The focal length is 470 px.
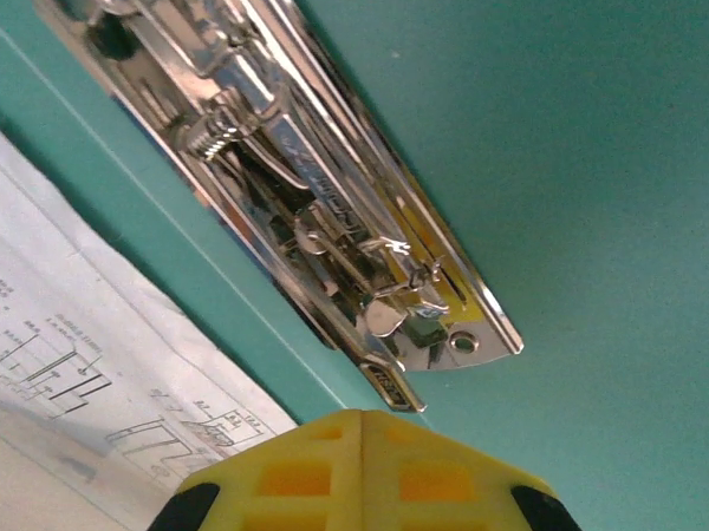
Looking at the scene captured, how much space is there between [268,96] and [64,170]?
6.2 cm

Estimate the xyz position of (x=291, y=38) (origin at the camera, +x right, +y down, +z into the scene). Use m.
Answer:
(-0.009, -0.034, 0.069)

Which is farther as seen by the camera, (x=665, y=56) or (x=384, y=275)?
(x=384, y=275)

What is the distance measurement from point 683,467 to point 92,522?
1.107ft

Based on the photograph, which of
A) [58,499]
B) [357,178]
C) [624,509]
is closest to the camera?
[357,178]

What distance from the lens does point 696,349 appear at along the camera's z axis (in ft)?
0.263

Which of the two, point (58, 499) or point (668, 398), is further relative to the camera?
point (58, 499)

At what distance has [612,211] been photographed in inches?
2.77

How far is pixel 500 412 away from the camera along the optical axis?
0.353ft

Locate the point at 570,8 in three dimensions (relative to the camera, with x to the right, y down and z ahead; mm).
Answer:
(27, -32, 57)

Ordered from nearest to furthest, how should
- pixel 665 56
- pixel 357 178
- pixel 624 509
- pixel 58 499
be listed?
pixel 665 56 < pixel 357 178 < pixel 624 509 < pixel 58 499

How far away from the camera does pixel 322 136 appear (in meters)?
0.076

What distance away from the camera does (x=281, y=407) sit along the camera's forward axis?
138 millimetres

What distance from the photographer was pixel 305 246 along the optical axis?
9.0 cm

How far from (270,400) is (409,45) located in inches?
4.13

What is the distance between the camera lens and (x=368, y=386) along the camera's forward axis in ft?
0.386

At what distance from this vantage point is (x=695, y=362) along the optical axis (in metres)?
0.082

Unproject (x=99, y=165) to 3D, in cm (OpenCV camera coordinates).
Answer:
(-5.6, -2.2, 10.2)

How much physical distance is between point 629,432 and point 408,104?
0.083 meters

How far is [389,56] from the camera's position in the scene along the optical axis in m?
0.068

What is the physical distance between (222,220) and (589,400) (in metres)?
0.084

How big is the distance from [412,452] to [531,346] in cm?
3.6
